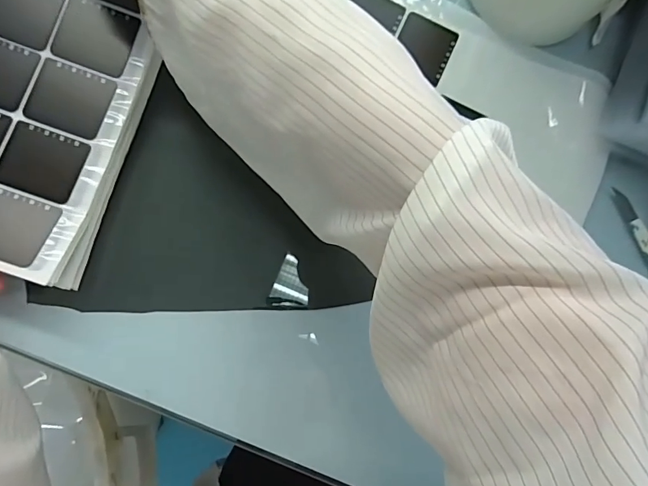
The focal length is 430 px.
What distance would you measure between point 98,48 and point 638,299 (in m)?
0.371

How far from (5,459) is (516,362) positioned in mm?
334

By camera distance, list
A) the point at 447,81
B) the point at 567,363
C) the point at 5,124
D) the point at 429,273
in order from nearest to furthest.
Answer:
1. the point at 567,363
2. the point at 429,273
3. the point at 5,124
4. the point at 447,81

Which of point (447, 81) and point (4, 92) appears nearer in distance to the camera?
point (4, 92)

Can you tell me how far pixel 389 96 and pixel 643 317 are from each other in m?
0.127

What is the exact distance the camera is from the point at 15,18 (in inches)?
12.74

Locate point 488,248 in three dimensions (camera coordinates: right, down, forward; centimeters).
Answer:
(6.2, 0.3, 16.6)

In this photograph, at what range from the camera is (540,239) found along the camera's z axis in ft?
0.538

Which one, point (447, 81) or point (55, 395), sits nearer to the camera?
point (447, 81)

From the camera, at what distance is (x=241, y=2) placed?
222mm

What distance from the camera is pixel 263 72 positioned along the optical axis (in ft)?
0.727

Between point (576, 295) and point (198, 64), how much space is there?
0.748 feet

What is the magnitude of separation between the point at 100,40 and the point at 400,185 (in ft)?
0.913

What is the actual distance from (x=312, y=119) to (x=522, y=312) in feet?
0.411

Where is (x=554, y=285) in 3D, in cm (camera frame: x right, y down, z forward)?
(8.6, 1.7, 16.4)

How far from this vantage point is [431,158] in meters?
0.183

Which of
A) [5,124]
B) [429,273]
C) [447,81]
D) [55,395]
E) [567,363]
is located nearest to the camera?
[567,363]

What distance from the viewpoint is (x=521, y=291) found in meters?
0.166

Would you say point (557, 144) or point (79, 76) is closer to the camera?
point (79, 76)

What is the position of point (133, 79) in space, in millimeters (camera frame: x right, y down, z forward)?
(-146, -123, 333)

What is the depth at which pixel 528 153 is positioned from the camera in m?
0.402

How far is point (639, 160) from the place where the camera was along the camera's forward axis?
0.396 m

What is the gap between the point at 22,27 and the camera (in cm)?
32.2
